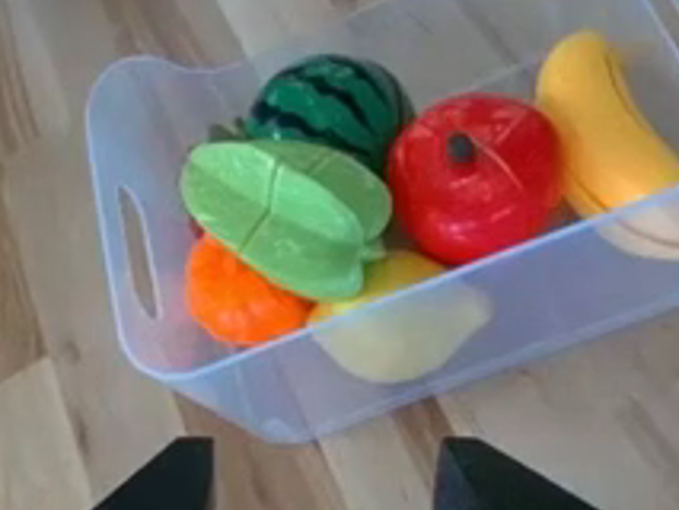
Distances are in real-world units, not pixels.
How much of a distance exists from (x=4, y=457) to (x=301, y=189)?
177mm

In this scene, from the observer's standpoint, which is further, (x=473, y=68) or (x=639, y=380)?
(x=473, y=68)

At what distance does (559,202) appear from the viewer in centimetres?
34.6

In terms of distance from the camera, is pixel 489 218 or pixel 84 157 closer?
pixel 489 218

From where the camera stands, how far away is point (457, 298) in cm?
30.0

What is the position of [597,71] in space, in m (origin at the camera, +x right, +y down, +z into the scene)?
(0.084, -0.060, 0.352)

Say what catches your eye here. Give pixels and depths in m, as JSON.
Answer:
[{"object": "striped watermelon", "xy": [333, 100], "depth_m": 0.352}, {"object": "lemon", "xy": [400, 320], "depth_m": 0.301}, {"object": "banana", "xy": [620, 132], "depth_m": 0.338}, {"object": "red fruit", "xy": [470, 173], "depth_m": 0.328}]

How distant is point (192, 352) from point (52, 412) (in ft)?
0.305

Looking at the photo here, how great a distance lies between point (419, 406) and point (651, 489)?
79 mm

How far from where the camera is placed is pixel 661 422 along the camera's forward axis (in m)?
0.331

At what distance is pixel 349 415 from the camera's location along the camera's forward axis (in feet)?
1.159

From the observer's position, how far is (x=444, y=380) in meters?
0.348

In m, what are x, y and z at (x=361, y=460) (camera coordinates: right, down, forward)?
(0.007, 0.071, 0.353)

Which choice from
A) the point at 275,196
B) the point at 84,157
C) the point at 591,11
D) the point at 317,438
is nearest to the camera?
the point at 275,196

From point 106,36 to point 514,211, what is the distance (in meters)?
0.259

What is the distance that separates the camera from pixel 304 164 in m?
0.323

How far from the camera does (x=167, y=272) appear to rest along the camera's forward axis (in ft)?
1.180

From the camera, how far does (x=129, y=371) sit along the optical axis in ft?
1.317
